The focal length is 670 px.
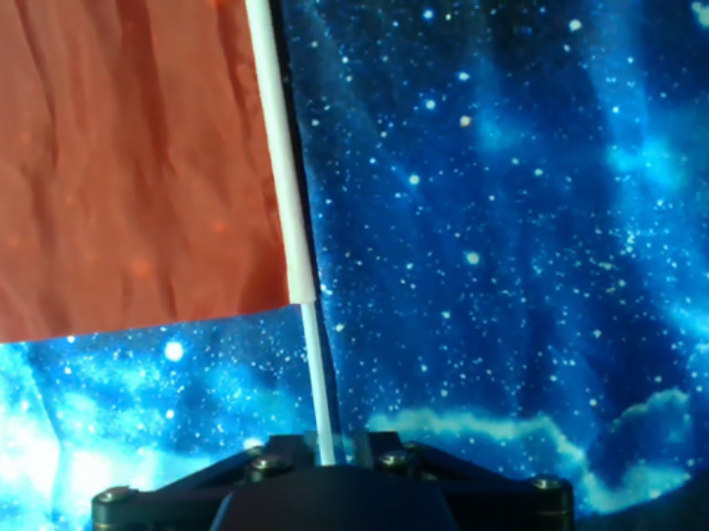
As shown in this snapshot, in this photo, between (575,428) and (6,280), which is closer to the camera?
(575,428)

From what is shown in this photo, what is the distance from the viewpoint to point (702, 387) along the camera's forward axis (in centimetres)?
25.1

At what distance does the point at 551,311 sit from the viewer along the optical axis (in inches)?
10.16

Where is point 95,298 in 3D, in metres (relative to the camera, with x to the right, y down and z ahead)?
(-0.111, 0.014, 0.285)

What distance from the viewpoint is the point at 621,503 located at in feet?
0.850

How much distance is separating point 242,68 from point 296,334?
110mm

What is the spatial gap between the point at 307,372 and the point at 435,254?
7.1 centimetres

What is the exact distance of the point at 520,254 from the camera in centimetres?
25.8

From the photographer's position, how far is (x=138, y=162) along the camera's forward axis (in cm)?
27.8

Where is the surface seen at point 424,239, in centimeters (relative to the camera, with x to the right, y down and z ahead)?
(2.8, -1.0, 26.3)

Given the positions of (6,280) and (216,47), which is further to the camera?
(6,280)

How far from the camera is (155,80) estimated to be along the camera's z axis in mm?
274

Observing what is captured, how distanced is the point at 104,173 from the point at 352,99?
0.359 feet

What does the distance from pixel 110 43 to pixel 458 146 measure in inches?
5.91

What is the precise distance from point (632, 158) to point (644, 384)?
85mm

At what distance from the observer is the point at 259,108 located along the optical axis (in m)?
0.269

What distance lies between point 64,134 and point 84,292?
0.068 m

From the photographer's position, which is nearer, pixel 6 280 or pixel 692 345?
pixel 692 345

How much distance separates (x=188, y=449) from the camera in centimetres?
28.3

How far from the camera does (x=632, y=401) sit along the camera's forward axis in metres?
0.256

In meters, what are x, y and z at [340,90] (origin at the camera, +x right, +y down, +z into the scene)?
(-0.006, -0.070, 0.264)
